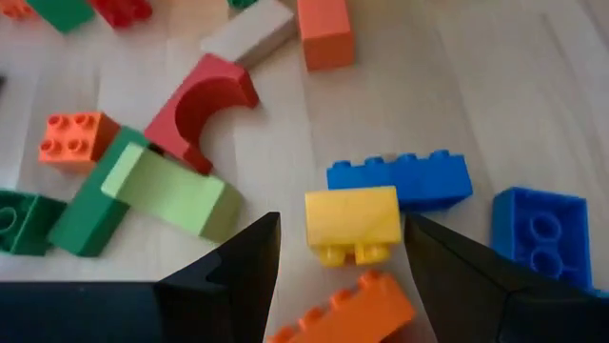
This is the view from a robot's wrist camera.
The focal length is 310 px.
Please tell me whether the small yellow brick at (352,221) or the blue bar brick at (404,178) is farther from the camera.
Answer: The blue bar brick
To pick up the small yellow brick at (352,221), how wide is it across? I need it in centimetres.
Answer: About 3.2 centimetres
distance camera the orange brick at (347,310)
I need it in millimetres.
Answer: About 125 millimetres
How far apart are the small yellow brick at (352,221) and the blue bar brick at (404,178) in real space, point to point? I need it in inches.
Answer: About 1.9 inches
